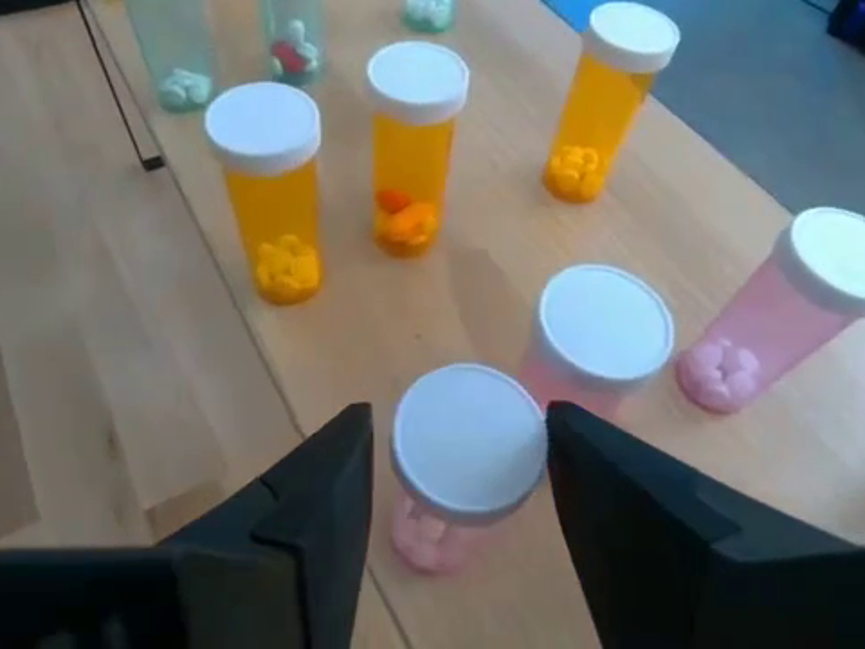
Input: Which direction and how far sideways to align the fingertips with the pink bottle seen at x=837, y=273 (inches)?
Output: For the pink bottle seen at x=837, y=273: 3.5 inches to the right.
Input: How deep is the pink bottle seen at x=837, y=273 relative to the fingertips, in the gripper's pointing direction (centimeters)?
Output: I'd say 3.7 centimeters.
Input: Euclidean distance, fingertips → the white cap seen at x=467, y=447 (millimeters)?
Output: 11 millimeters from the fingertips.
